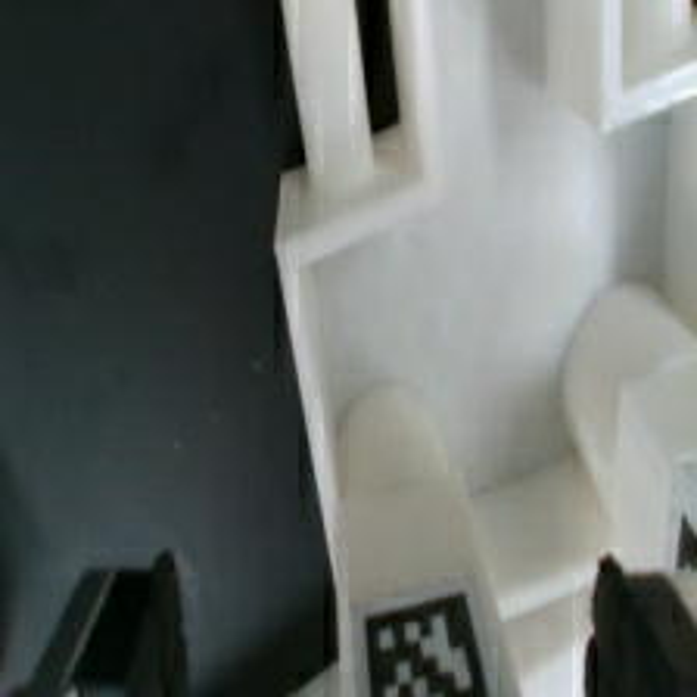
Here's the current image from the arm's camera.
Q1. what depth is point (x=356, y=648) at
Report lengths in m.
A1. 0.093

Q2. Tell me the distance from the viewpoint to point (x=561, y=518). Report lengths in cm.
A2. 13.7

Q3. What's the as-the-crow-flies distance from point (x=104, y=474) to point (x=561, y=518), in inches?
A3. 5.1

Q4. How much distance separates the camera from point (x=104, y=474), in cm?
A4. 14.2

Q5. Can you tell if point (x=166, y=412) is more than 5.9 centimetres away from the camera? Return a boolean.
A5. True

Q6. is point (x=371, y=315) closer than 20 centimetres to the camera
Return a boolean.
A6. True

